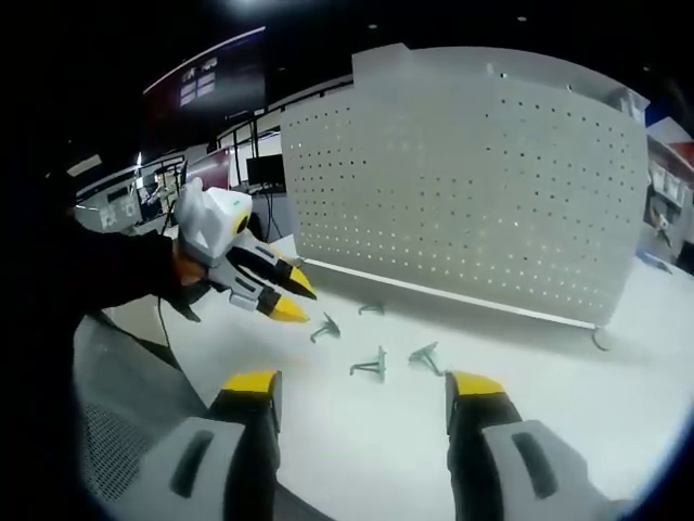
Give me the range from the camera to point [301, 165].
Point [301, 165] sits about 44.4 cm away.
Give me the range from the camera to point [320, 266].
Point [320, 266] sits about 53.4 cm away.
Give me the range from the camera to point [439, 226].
Point [439, 226] sits about 34.8 cm away.
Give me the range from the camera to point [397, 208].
Point [397, 208] sits about 37.6 cm away.
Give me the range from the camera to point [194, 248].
Point [194, 248] sits about 18.5 cm away.
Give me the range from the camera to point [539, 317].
Point [539, 317] sits about 30.1 cm away.
